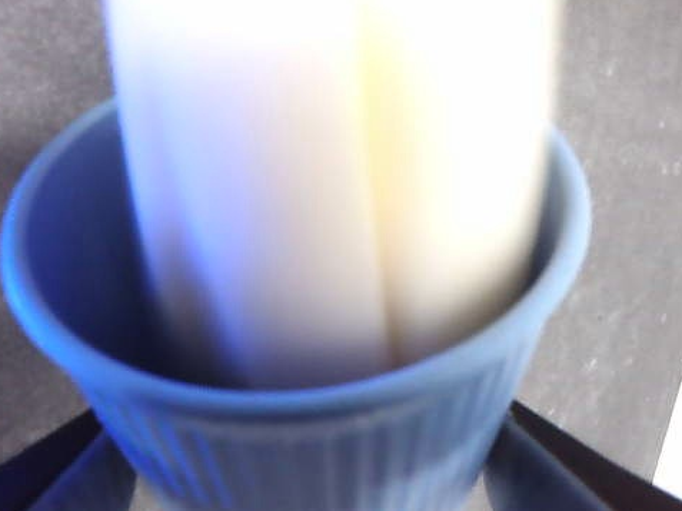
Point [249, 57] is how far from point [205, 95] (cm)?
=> 1
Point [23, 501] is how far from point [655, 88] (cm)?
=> 46
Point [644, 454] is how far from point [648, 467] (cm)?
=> 4
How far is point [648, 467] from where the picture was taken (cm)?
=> 72
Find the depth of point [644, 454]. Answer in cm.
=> 69
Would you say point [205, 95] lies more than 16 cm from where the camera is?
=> No
